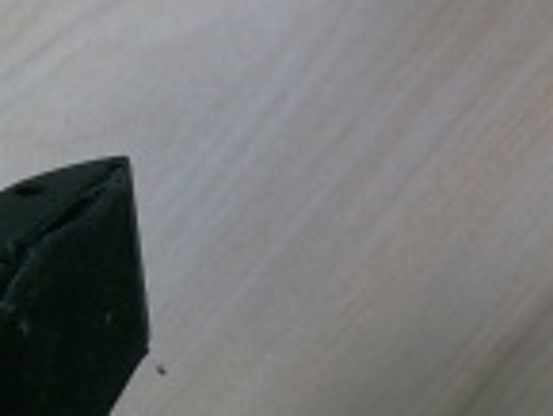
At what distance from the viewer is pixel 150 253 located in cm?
16.0

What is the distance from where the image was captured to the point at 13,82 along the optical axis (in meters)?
0.171

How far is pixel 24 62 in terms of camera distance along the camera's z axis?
171mm

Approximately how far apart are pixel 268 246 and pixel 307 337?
18 millimetres

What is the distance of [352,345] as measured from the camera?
0.150 meters

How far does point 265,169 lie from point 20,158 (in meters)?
0.045

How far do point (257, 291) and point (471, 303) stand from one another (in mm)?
38

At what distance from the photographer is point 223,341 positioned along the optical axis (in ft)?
0.507

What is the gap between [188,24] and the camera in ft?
0.547

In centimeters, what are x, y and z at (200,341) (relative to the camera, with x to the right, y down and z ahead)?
(-1.2, 2.3, 15.5)

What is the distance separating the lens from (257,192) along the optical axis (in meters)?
0.158

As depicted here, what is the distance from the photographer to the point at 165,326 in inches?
6.16

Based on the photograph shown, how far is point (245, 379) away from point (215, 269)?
20 mm

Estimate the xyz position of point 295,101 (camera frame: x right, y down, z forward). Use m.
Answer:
(0.004, -0.020, 0.160)

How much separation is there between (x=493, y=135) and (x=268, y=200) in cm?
4.4

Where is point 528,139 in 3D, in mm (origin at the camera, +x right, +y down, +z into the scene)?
(47, -13, 151)

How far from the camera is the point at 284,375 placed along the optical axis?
15.1 centimetres
